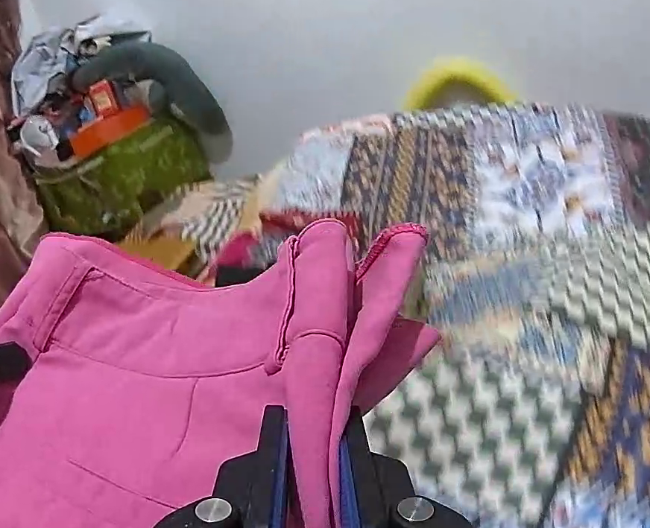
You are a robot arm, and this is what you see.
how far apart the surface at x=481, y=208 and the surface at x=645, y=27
102.7 cm
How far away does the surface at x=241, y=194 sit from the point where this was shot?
103.0 cm
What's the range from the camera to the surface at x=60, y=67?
155.6 cm
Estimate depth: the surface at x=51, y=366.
19.5 cm
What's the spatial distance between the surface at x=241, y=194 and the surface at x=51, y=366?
86.2 cm
